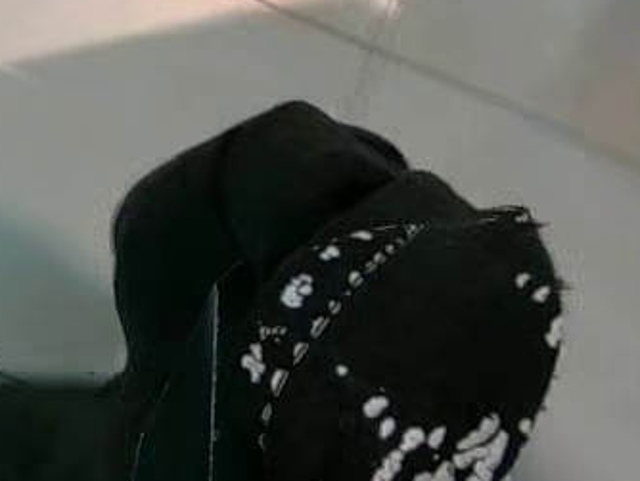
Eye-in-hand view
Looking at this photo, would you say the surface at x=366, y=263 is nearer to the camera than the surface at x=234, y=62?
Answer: Yes
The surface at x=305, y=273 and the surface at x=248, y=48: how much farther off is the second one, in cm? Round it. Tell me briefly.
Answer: My estimate is 81 cm.
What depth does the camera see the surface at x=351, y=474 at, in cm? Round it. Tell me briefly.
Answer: 7 cm or so.
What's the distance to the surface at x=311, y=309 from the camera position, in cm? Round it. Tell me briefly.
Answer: 7 cm from the camera.
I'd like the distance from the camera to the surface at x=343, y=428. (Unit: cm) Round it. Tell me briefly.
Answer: The depth is 7 cm.
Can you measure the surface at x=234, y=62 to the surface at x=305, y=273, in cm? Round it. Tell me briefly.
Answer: About 83 cm apart.
